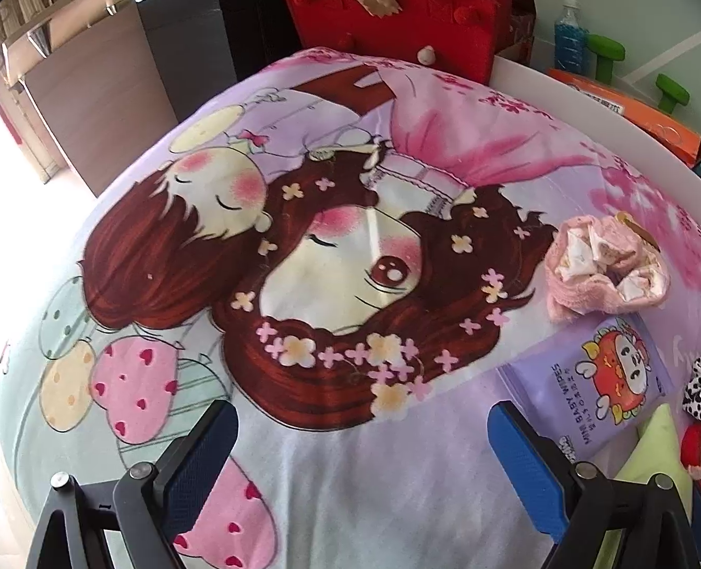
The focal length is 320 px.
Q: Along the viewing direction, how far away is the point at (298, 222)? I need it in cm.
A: Around 18.5 cm.
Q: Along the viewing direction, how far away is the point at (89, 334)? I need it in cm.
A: Around 14.9 cm.
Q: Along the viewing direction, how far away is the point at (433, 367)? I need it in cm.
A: Around 13.7 cm.
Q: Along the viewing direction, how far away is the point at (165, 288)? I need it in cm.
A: Around 16.1 cm.
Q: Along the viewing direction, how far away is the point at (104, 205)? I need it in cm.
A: Around 20.3 cm.
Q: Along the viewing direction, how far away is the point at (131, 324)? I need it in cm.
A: Around 15.2 cm.
